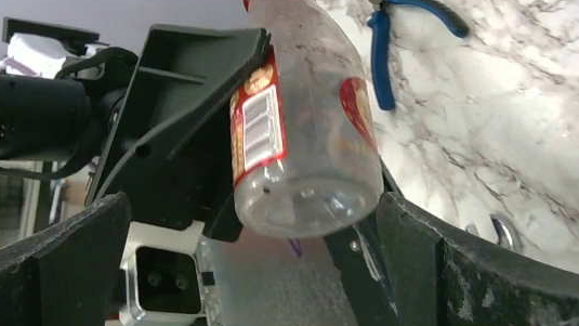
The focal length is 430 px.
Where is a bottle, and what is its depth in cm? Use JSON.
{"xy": [304, 152], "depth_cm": 14.3}
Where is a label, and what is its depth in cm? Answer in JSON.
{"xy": [259, 143], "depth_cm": 15.2}
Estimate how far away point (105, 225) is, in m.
0.126
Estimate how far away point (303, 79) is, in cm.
15.8
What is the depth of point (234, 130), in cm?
17.2
